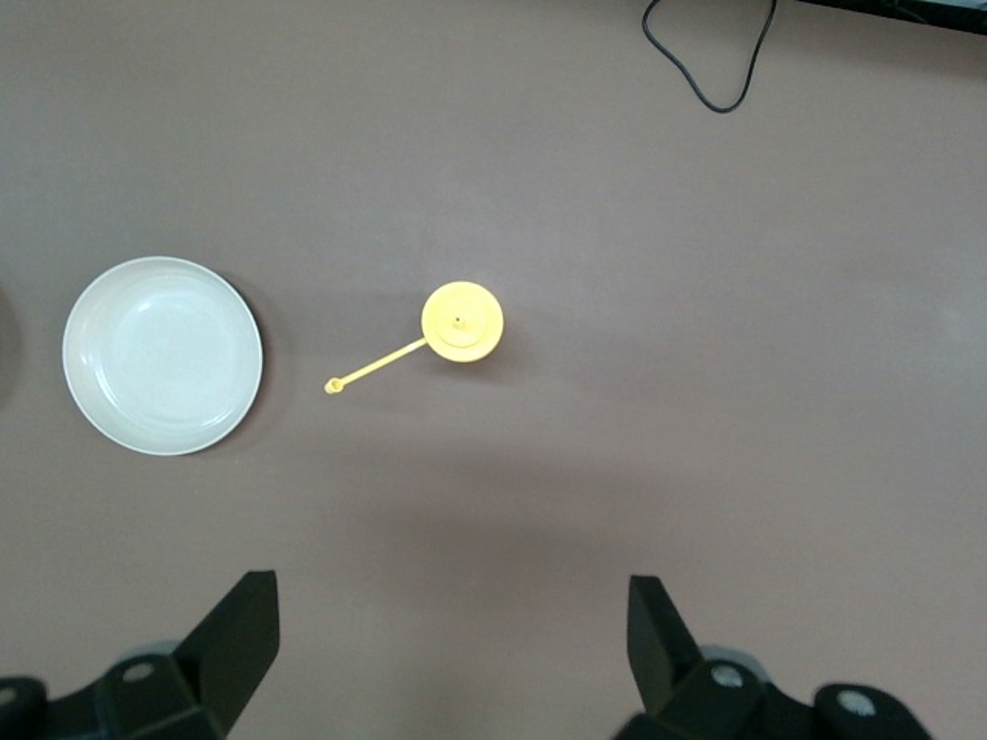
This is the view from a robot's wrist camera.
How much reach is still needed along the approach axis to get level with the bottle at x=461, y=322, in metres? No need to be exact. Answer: ~0.30 metres.
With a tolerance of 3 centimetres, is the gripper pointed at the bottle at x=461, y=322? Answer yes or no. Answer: No.
